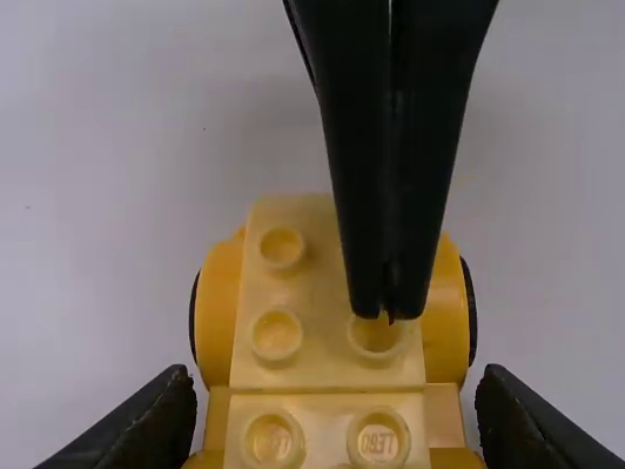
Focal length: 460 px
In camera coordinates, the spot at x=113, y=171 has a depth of 15.8cm.
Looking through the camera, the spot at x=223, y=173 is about 15.3cm away.
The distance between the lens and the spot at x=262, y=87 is 17.5cm.
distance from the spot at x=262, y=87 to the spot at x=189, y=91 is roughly 2.8cm
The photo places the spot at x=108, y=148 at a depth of 16.4cm.
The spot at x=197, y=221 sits 14.3cm from the camera.
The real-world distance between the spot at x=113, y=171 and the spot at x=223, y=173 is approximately 3.9cm.
